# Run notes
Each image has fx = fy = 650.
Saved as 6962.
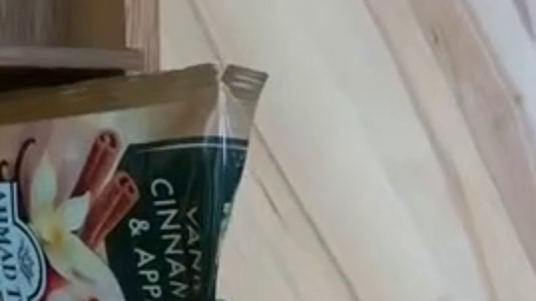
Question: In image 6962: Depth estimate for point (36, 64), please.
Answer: around 125 mm

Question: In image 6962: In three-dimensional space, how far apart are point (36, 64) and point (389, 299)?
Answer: around 174 mm

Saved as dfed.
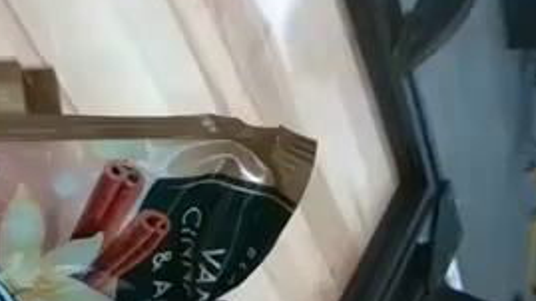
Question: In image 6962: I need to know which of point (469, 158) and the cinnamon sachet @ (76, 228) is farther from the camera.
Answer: point (469, 158)

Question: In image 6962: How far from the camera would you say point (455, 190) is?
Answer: around 271 mm

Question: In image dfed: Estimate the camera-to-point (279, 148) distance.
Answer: around 104 mm

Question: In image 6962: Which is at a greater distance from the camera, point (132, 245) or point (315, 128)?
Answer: point (315, 128)

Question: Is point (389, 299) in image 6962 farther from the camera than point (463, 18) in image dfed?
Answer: no

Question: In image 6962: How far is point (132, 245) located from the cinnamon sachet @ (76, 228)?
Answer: around 14 mm

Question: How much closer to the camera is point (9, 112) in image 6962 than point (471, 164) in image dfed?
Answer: 3104 mm

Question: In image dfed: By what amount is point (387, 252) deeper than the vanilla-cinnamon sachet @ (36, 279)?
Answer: around 325 mm

